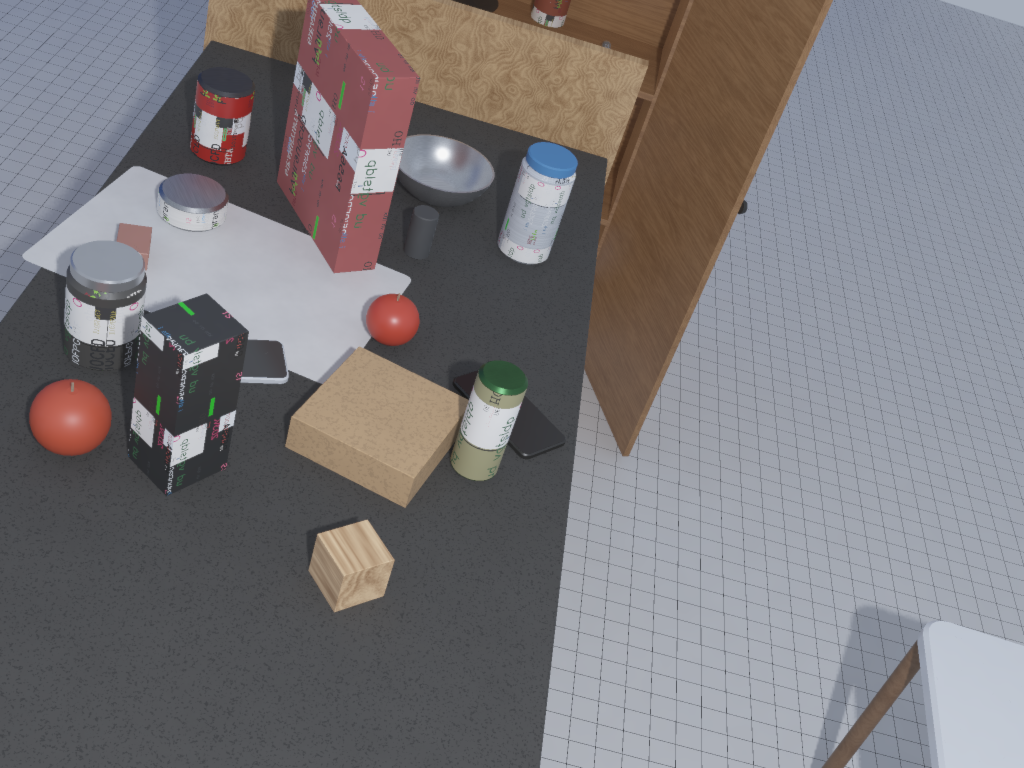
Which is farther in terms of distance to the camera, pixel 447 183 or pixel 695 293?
pixel 695 293

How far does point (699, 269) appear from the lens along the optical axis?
2.382 metres

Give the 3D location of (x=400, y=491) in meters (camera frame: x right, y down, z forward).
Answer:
(-0.114, 0.110, 1.285)

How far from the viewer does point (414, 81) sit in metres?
1.425

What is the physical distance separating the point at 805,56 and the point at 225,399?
1.299 metres

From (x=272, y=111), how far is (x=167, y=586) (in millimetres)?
895

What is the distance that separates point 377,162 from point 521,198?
0.234 m

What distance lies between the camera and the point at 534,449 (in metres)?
1.405

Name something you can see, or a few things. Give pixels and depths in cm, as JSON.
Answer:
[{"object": "jar", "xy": [104, 305], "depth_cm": 126.8}]

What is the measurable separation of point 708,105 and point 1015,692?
1176mm

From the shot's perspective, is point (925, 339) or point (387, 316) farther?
point (925, 339)

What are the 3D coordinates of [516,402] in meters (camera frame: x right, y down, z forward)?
(0.005, 0.019, 1.285)

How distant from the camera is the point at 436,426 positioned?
133.5 cm

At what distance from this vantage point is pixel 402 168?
1.763 m

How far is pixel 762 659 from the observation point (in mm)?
2341

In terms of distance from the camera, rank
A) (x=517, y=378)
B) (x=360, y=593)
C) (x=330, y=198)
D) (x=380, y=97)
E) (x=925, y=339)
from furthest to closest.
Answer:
(x=925, y=339) → (x=330, y=198) → (x=380, y=97) → (x=517, y=378) → (x=360, y=593)

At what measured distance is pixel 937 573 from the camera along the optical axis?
2657mm

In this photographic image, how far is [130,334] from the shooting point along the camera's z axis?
1.312 metres
